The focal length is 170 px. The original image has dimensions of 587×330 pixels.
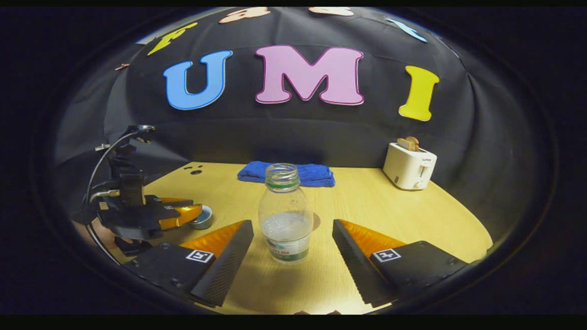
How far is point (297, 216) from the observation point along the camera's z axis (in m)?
0.16

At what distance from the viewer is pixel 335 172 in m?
0.60

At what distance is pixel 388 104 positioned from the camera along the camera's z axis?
1.565 feet

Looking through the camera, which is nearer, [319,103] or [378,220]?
[378,220]

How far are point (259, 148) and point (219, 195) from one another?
0.882 feet

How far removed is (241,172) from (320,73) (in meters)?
0.47

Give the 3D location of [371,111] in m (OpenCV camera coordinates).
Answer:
(0.283, -0.218, 0.501)

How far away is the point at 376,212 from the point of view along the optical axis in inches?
14.04

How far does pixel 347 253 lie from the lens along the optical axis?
0.10 m

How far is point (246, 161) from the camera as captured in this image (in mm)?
648

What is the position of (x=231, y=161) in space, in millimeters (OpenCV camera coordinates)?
(-268, -16, 653)

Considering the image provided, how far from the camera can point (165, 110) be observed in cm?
48.5

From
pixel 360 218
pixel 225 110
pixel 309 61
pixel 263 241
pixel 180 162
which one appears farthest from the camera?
pixel 180 162

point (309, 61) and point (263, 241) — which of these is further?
point (309, 61)

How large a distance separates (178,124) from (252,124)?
13.57 inches

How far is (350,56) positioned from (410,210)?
575 millimetres

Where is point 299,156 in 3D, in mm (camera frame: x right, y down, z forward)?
(25, -37, 624)

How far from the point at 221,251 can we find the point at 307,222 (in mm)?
108

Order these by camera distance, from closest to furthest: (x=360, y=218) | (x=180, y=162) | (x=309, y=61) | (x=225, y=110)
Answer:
(x=360, y=218) < (x=309, y=61) < (x=225, y=110) < (x=180, y=162)

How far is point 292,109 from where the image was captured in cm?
51.9

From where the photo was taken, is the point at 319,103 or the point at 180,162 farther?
the point at 180,162

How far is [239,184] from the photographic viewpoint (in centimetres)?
49.9

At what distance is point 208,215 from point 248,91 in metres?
0.45
